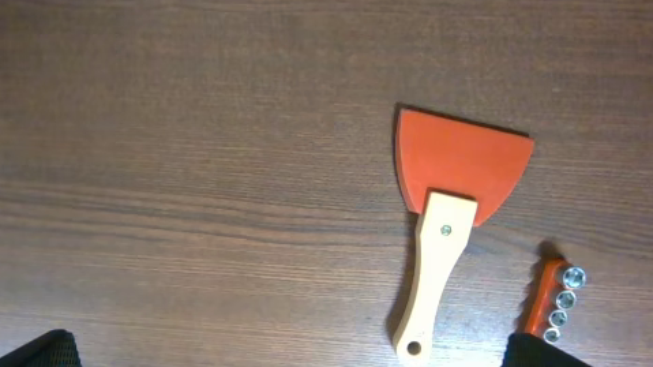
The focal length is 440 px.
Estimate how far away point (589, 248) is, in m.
0.325
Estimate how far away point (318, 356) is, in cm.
33.8
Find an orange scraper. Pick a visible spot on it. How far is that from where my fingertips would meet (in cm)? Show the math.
Where the fingertips would meet: pixel (285, 353), depth ≈ 9.5 cm
Orange scraper: pixel (461, 158), depth ≈ 31.5 cm
Forward = object depth − fingertip depth = 31.5 − 9.5 = 22.0 cm
Right of the fingertips ≈ 12.5 cm
Down from the fingertips ≈ -5.8 cm
Distance = √(forward² + right² + down²) = √(22.0² + 12.5² + (-5.8)²) = 26.0 cm
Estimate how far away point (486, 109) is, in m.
0.320
